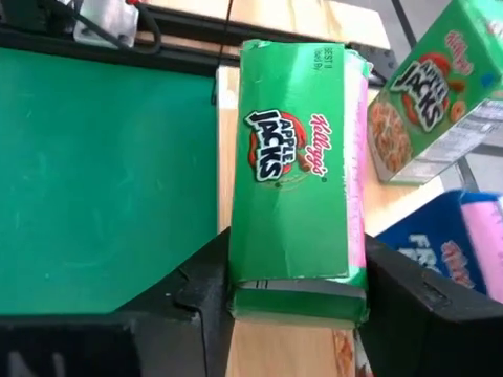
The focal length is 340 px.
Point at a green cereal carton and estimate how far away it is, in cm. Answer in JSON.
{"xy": [472, 78], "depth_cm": 19.6}
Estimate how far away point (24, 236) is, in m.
0.23
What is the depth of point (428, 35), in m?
0.23
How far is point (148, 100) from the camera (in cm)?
30.9
